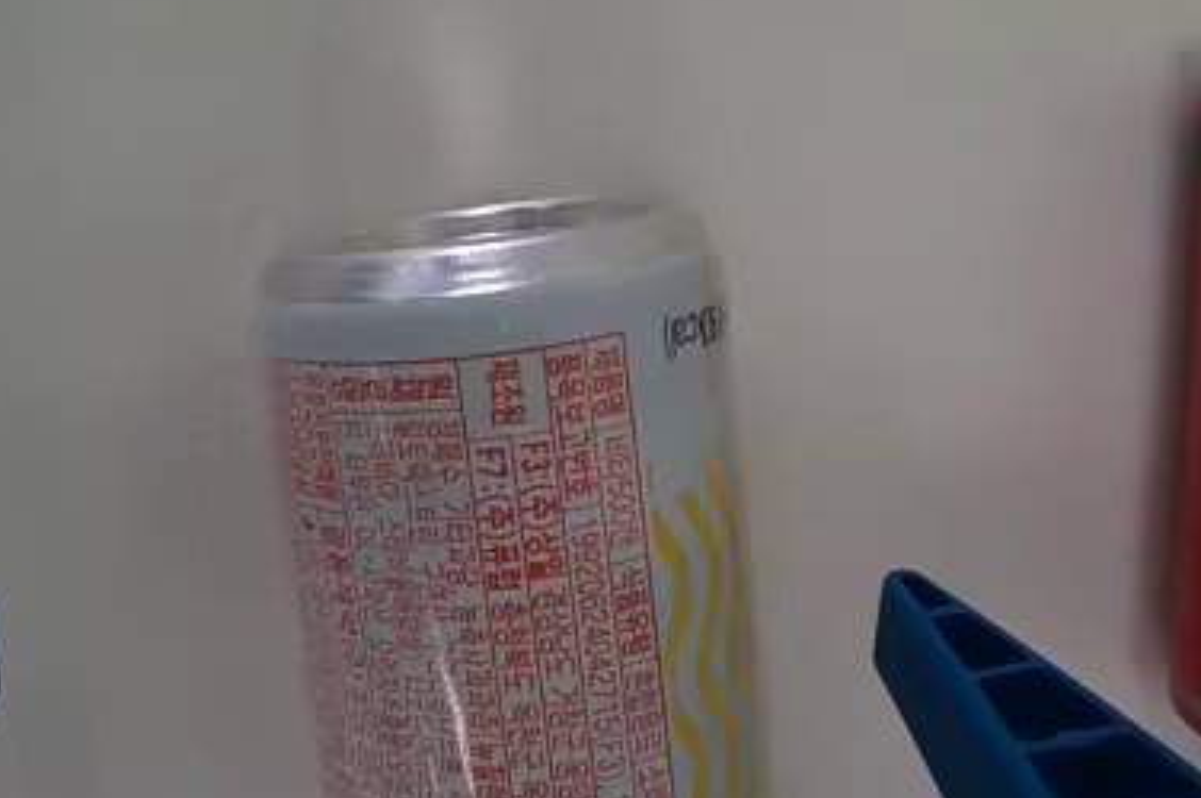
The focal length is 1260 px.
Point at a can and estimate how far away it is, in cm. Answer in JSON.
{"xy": [515, 505], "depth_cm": 11.9}
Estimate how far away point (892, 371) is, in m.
0.188
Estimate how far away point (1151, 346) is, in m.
0.200
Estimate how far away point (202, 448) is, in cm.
16.2
